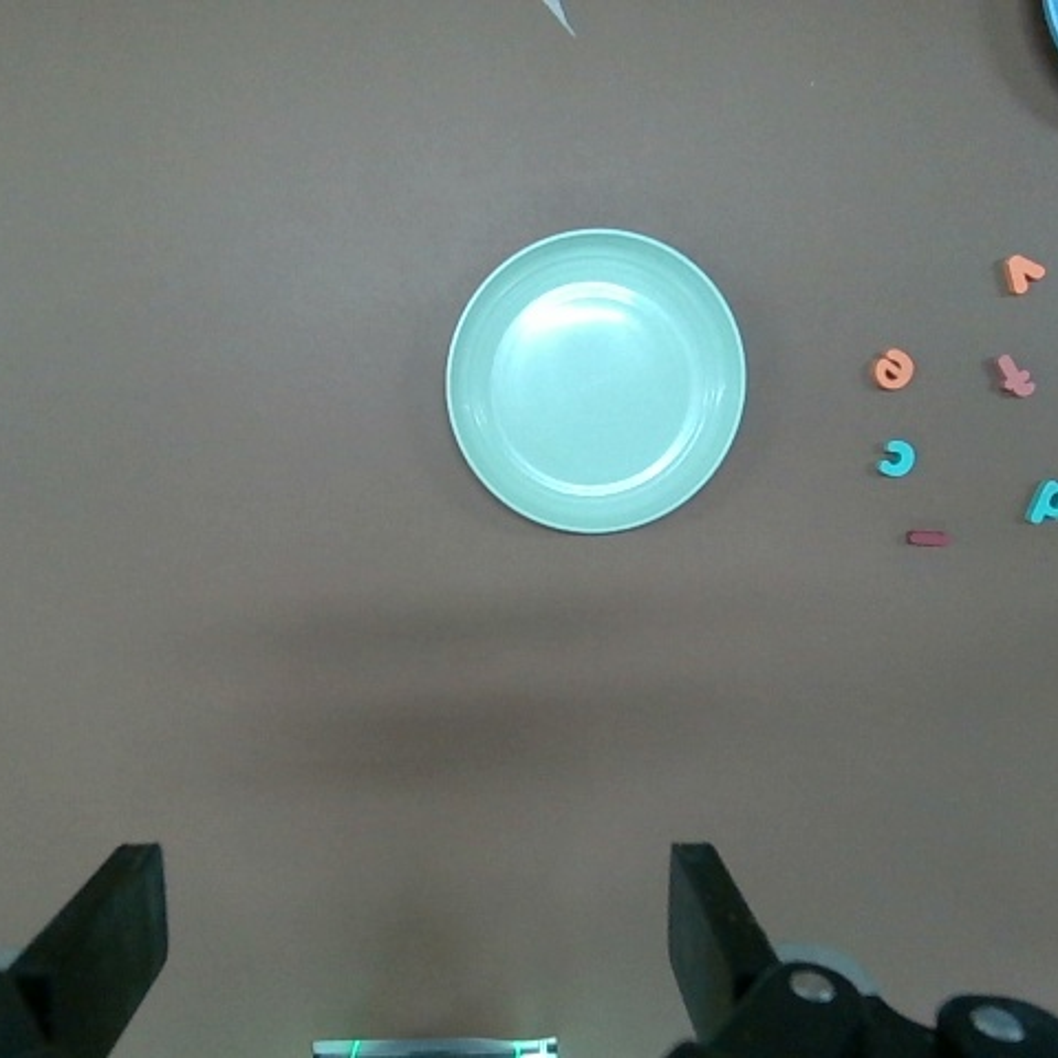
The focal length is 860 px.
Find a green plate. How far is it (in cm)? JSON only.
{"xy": [596, 364], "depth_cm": 57.8}
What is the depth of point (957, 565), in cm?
60.4
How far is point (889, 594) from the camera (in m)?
0.608
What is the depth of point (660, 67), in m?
0.552
